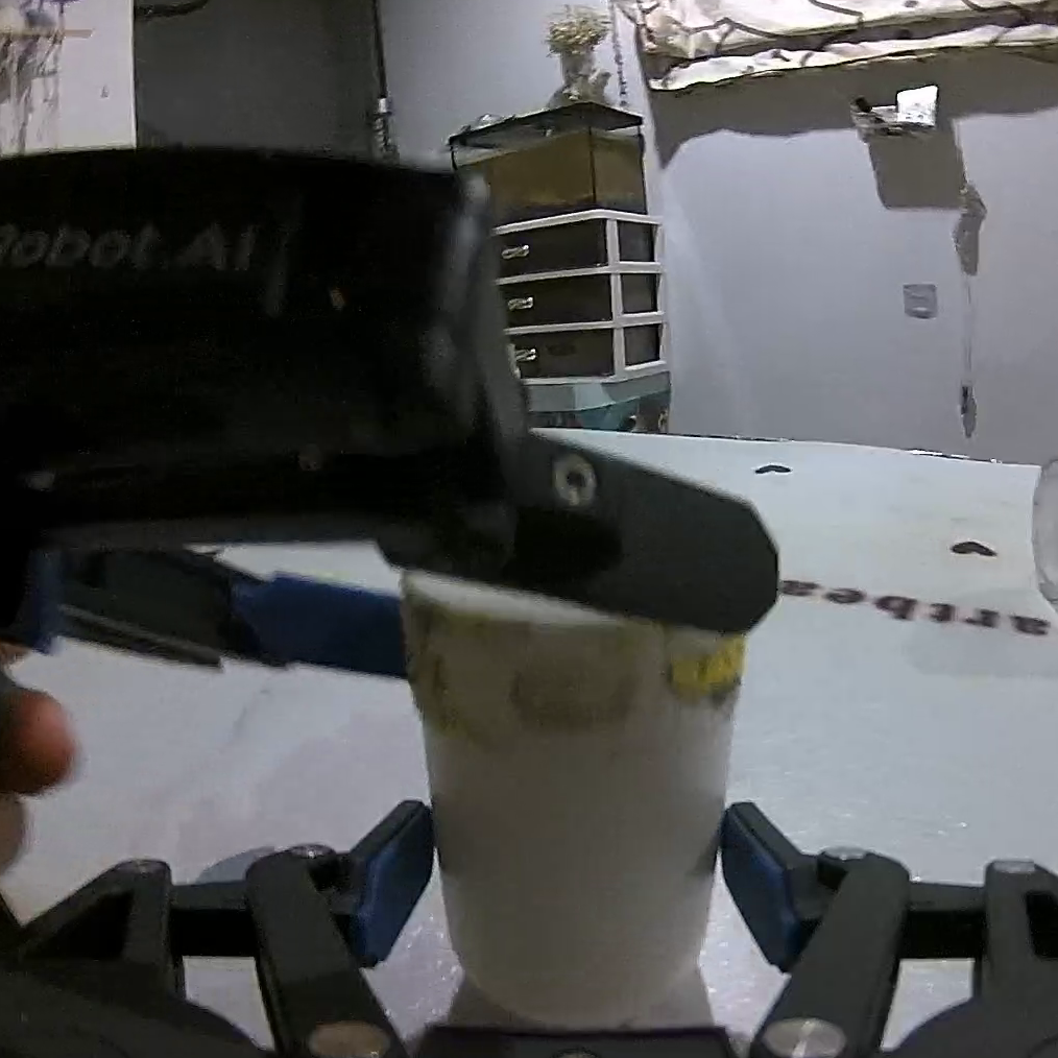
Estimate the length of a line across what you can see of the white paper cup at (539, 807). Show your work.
Actual size: about 4.9 cm
Endpoints: (431, 792), (716, 832)
Size in the image = sqrt((716 - 431)^2 + (832 - 792)^2) = 288 px
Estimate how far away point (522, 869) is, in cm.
12.2
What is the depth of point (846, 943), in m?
0.072
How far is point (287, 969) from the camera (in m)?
0.066
